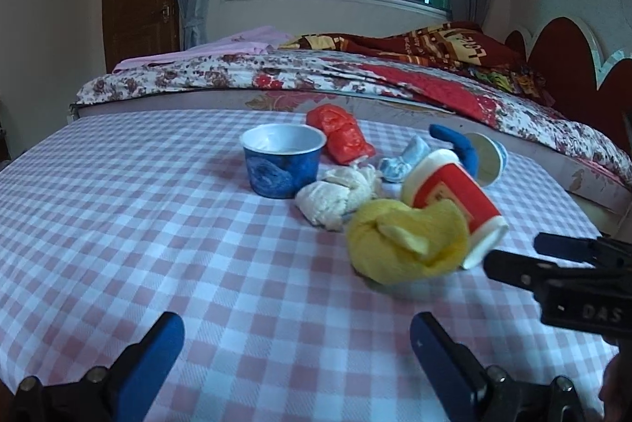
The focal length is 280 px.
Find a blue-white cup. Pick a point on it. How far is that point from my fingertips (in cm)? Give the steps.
Where the fingertips would meet: at (293, 308), depth ≈ 13.1 cm
Blue-white cup: at (284, 169), depth ≈ 24.0 cm
Ahead = object depth - fingertip depth = 24.0 - 13.1 = 10.9 cm
Right of the fingertips ≈ -0.9 cm
Down from the fingertips ≈ -9.1 cm
Distance = sqrt(ahead^2 + right^2 + down^2) = sqrt(10.9^2 + (-0.9)^2 + (-9.1)^2) = 14.2 cm
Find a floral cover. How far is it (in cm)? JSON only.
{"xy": [281, 69], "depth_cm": 51.2}
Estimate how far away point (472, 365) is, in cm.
6.8
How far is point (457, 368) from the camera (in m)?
0.069
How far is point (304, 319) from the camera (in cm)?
16.4
